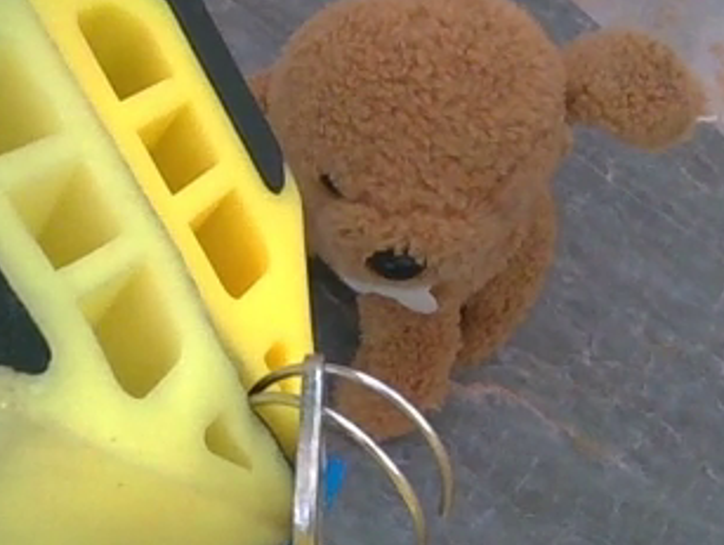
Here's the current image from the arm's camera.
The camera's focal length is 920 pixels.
Give the depth of the point at [208, 359] relative to the camera.
A) 4.4 cm
B) 9.0 cm
C) 2.2 cm
Answer: B)
Work out how far the point at [609, 79] is from the camera's viewpoint.
A) 18.8 cm
B) 9.6 cm
C) 36.8 cm
Answer: C)
depth check: the point at [246, 95] vs the point at [569, 291], which is farther
A) the point at [569, 291]
B) the point at [246, 95]
Answer: A)
Which has the larger distance to the camera, the point at [336, 163] or the point at [86, 347]?
A) the point at [336, 163]
B) the point at [86, 347]
Answer: A)
Give me the range from the camera to the point at [390, 274].
A) 57.1 cm
B) 35.1 cm
Answer: B)
